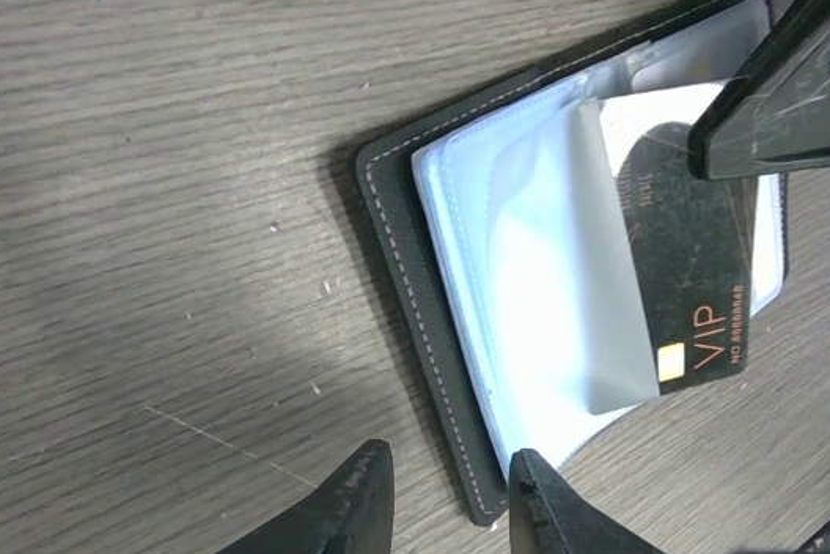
Prompt: How long is the dark credit card, measured along its longest visible side, in centimeters? Return JSON.
Response: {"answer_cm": 7.7}

Prompt: Need depth of the dark credit card from the camera. [centimeters] Return JSON.
Response: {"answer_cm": 18.7}

